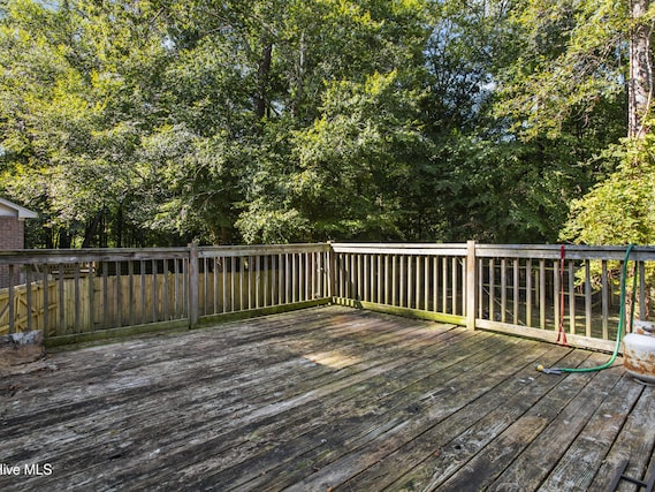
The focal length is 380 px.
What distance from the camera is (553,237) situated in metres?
8.86

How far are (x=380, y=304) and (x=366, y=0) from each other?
7.42m

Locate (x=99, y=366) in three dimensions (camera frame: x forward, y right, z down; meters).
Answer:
(2.80, -1.70, 0.90)

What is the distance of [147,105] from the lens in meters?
9.03

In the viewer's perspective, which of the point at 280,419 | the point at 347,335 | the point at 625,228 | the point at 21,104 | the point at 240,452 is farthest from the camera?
the point at 21,104

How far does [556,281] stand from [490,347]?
86 cm

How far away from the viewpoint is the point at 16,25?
11.4 meters

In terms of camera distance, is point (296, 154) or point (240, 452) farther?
point (296, 154)

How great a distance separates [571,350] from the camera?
10.8ft

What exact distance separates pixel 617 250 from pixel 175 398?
3.38 m

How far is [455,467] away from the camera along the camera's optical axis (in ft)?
5.25

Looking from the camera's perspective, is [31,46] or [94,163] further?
[31,46]

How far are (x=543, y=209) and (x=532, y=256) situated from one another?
616cm

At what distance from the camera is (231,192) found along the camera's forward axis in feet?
29.7

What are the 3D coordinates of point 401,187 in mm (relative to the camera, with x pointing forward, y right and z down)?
(9847, 1871, -1501)

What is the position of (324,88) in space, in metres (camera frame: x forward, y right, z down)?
(8.70, -0.09, -3.58)

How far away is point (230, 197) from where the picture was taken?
9.23 m

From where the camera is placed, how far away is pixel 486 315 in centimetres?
839

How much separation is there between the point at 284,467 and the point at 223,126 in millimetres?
8333

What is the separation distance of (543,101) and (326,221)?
5.00 metres

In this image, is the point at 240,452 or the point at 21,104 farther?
the point at 21,104

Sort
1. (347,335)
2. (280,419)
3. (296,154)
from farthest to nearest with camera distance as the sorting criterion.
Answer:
(296,154), (347,335), (280,419)

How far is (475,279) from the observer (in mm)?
4052
